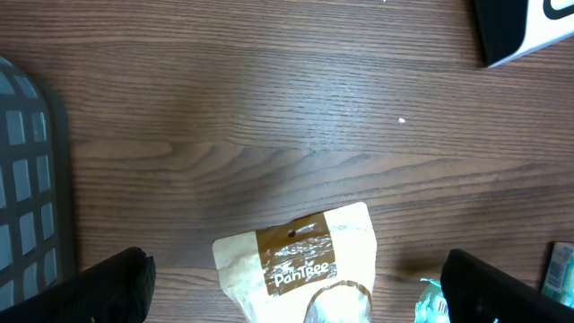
Always grabbing the leftmost remaining item in view, which of the tan label seen at column 296, row 242 or the barcode seen at column 554, row 278 gets picked second?
the barcode

Loading items starting from the right side of the image, is the tan label seen at column 296, row 242 loaded after or before the teal plastic-wrapped packet seen at column 431, row 309?
after

Suppose someone mistakenly exchanged the positions of the teal plastic-wrapped packet seen at column 431, row 309 and the barcode seen at column 554, row 278. Would the barcode seen at column 554, row 278 end up on the left or right of the teal plastic-wrapped packet seen at column 431, row 309 from this camera's view?
left

